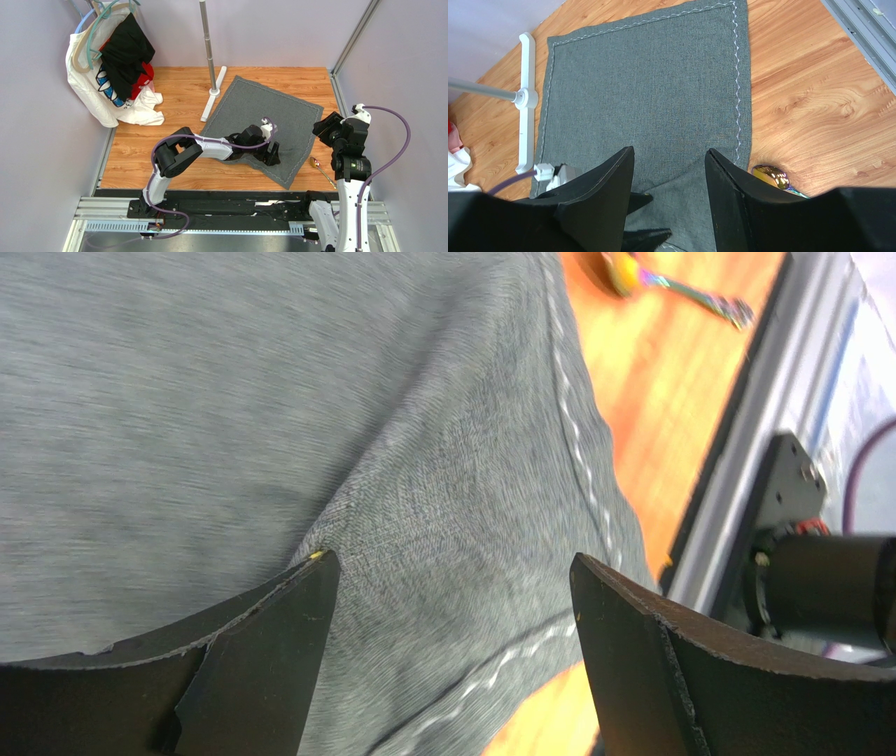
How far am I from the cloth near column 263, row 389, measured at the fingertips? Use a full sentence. Right now, the cloth near column 263, row 389 is 8.3cm from the gripper tips.
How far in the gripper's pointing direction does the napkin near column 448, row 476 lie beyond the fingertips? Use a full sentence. The forward distance from the fingertips along the tool axis to the napkin near column 448, row 476 is 4.3cm.
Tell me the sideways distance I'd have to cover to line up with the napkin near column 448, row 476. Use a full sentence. Taken left-right from the claw, the napkin near column 448, row 476 is located 0.2cm left.
